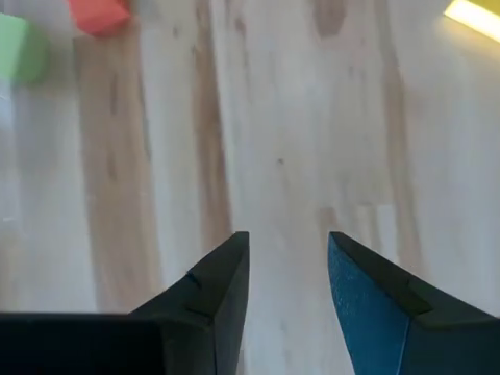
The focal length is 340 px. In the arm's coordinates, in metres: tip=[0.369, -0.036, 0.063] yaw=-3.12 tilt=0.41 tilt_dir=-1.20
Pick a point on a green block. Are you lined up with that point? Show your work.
Green block: pixel (11, 55)
Going straight down, the gripper lands at: (302, 229)
Error right in the image ≈ -0.162 m
Error up in the image ≈ 0.099 m
Image right, in the arm's axes = (cos(yaw), sin(yaw)) = (cos(-3.12), sin(-3.12)) = (-1.000, -0.022)
Image up, in the arm's axes = (-sin(yaw), cos(yaw)) = (0.022, -1.000)
Move = error right * image right + error up * image up = -0.162 * (-1.000, -0.022) + 0.099 * (0.022, -1.000) = (0.164, -0.095) m
Goal = tip + move = (0.369, -0.036) + (0.164, -0.095) = (0.533, -0.131) m
Length of the move = sqrt(0.164^2 + (-0.095)^2) = 0.190 m
Lined up (within 0.02 m)? 0.190 >= 0.02, so no
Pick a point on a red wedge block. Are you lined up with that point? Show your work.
Red wedge block: pixel (101, 16)
Going straight down, the gripper lands at: (302, 229)
Error right in the image ≈ -0.110 m
Error up in the image ≈ 0.120 m
Image right, in the arm's axes = (cos(yaw), sin(yaw)) = (cos(-3.12), sin(-3.12)) = (-1.000, -0.022)
Image up, in the arm's axes = (-sin(yaw), cos(yaw)) = (0.022, -1.000)
Move = error right * image right + error up * image up = -0.110 * (-1.000, -0.022) + 0.120 * (0.022, -1.000) = (0.113, -0.118) m
Goal = tip + move = (0.369, -0.036) + (0.113, -0.118) = (0.482, -0.154) m
Length of the move = sqrt(0.113^2 + (-0.118)^2) = 0.163 m
Lined up (within 0.02 m)? 0.163 >= 0.02, so no
